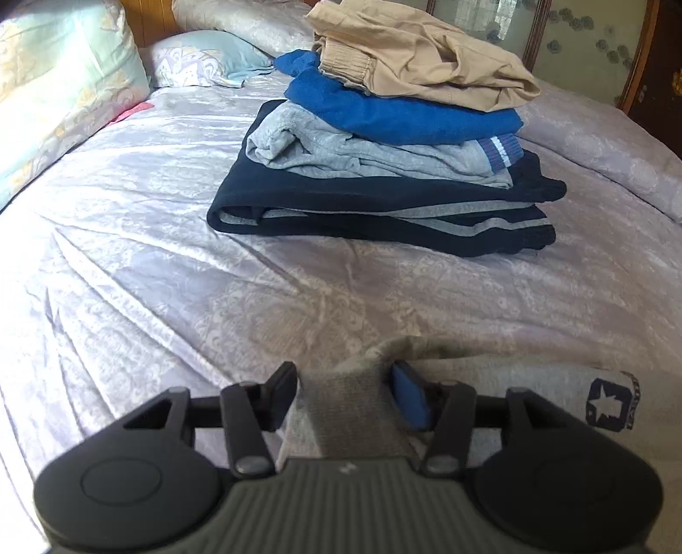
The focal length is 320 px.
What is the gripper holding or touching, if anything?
A grey piece of clothing
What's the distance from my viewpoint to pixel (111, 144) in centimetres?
35.8 centimetres
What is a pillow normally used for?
It is used to support the head while someone sleeps or rests.
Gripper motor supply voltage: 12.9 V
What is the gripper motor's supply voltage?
12.9 V
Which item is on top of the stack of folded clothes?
The tan garment
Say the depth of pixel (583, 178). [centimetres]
48.8 centimetres
